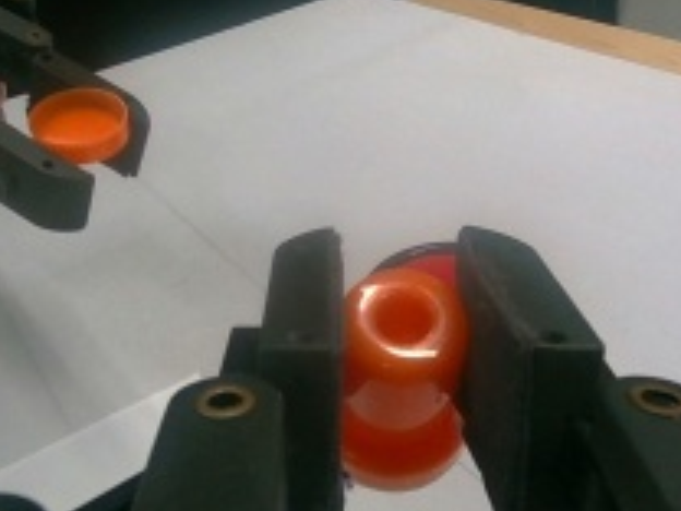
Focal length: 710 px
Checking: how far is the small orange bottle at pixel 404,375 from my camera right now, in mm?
91
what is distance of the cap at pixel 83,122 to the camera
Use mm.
197
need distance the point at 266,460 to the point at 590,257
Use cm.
25.8
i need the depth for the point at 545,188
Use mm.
341
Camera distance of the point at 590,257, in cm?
29.5
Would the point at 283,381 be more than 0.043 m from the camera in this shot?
Yes
